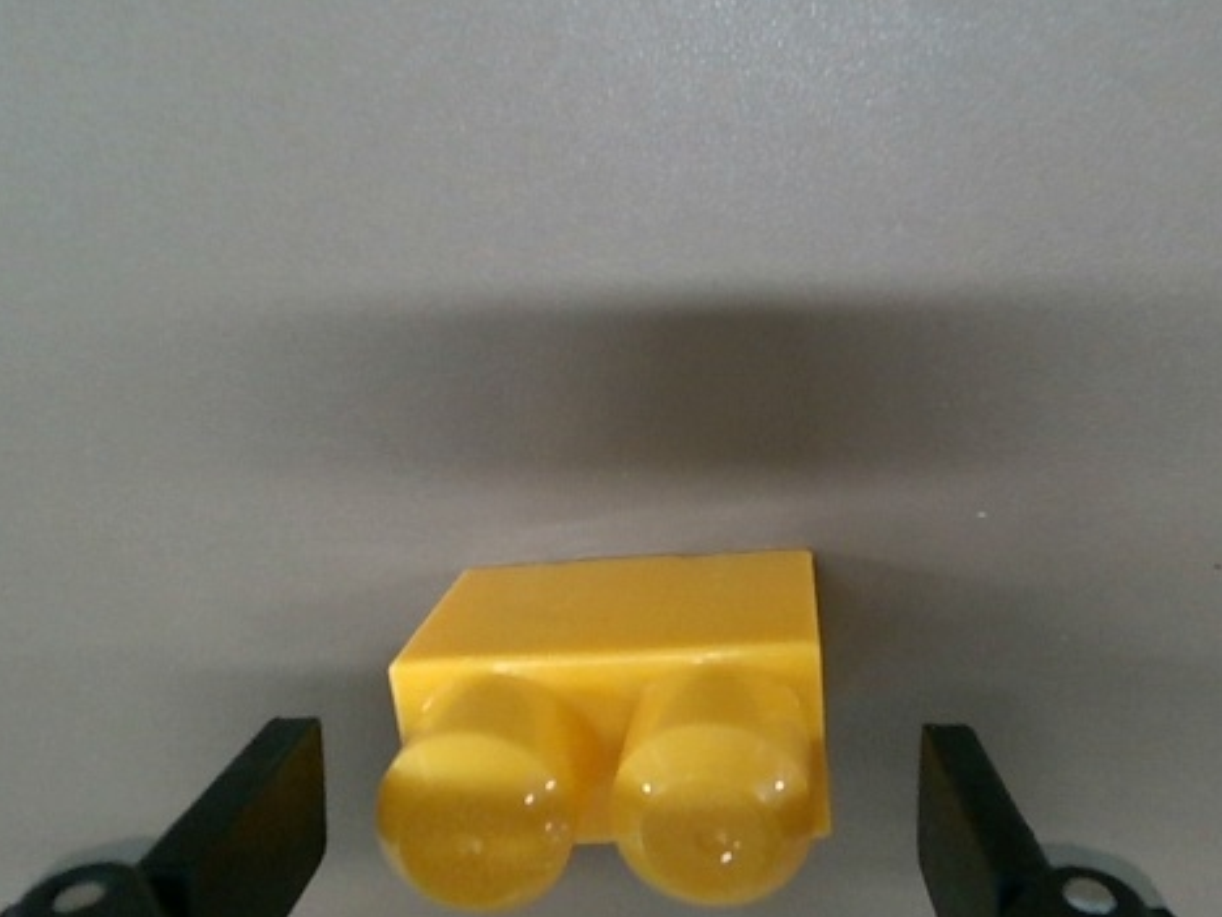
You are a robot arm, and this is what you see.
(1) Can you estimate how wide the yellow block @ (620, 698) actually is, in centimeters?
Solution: 5.7 cm
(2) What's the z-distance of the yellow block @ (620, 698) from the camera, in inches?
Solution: 5.6 in
